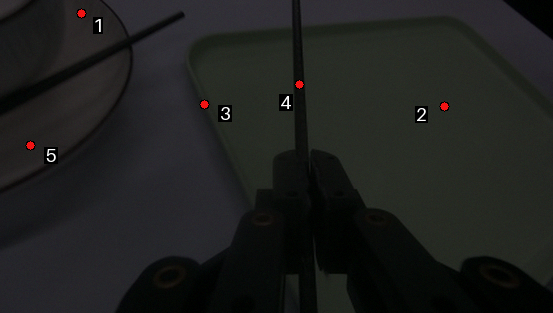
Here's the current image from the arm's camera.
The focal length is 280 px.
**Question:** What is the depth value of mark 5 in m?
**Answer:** 0.148

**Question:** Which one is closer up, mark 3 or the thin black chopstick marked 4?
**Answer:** thin black chopstick marked 4

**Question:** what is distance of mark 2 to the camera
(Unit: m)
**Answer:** 0.279

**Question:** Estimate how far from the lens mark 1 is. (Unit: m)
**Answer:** 0.186

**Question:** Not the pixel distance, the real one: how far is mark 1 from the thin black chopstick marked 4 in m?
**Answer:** 0.162

